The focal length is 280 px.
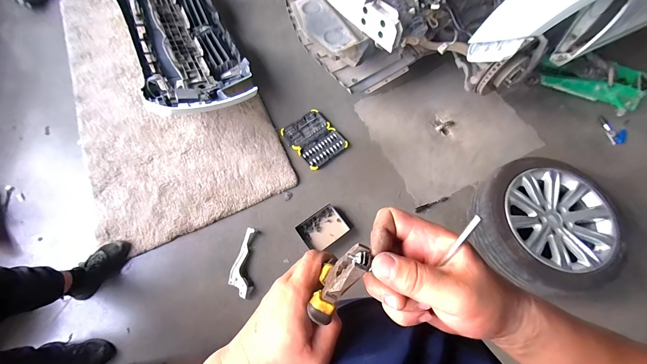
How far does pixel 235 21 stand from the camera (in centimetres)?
231.4

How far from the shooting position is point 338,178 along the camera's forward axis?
60.70 inches

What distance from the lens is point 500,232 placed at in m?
1.23

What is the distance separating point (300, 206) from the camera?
1479 millimetres

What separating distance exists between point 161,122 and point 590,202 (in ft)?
7.62

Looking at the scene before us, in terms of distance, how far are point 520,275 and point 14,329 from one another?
201.6 centimetres

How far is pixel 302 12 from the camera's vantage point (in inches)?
67.96

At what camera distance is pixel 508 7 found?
3.403 ft

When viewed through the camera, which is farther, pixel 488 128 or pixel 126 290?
pixel 488 128

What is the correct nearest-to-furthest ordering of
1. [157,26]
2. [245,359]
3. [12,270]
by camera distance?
[245,359]
[12,270]
[157,26]

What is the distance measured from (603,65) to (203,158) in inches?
98.66

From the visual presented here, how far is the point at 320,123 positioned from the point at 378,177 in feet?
1.56

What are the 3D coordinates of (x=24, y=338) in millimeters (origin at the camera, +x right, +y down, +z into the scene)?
(-1172, 613, 1111)

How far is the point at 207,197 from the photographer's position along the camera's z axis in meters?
1.50

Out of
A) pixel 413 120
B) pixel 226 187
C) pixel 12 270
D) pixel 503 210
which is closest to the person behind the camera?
pixel 12 270

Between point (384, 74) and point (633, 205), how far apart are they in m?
1.74

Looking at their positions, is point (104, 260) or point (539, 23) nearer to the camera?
point (539, 23)

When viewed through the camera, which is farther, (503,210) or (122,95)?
(122,95)

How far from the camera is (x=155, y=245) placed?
140.7 cm

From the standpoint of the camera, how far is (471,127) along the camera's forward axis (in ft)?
5.72

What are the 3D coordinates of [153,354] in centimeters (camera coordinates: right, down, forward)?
(-74.2, 75.5, 123.9)

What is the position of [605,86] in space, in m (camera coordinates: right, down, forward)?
(1.735, -0.585, 1.745)

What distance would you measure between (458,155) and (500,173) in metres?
0.34
